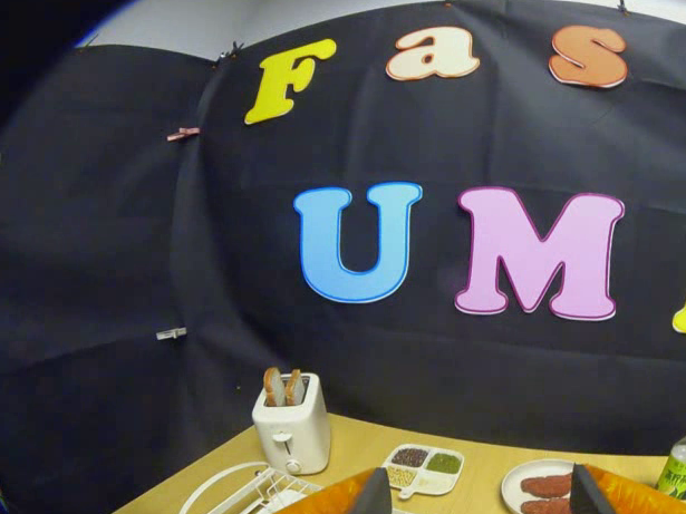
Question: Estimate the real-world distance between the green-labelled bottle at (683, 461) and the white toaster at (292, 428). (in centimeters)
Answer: 66.9 centimeters

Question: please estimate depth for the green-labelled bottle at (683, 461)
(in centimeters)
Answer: 27.4 centimeters

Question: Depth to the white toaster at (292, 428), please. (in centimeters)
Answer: 59.0 centimeters

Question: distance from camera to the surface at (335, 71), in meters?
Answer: 0.908 meters

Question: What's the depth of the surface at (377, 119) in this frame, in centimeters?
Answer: 84.9 centimeters

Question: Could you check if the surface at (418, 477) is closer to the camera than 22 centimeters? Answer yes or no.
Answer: no

